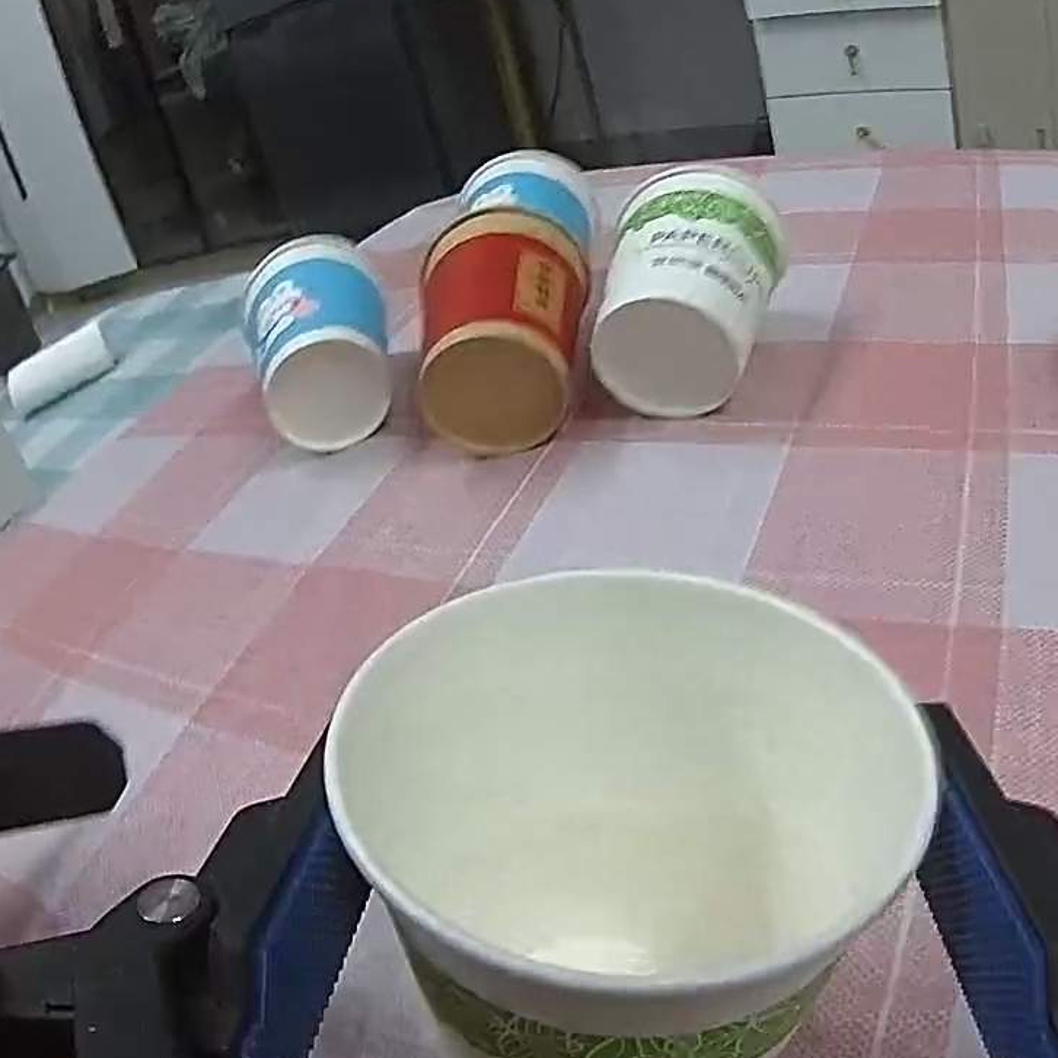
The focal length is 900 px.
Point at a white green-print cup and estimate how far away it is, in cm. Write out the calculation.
Location: (695, 273)
Endpoints: (608, 273), (764, 313)
Size in the image = √((764 − 608)² + (313 − 273)²) = 161 px
Physical size ≈ 5.8 cm
Distance from the camera = focal length × physical size ÷ size in the image = 900 × 5.8 ÷ 161 = 32.4 cm
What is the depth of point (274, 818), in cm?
9.1
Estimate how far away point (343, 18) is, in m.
1.685
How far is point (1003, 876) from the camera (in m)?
0.081
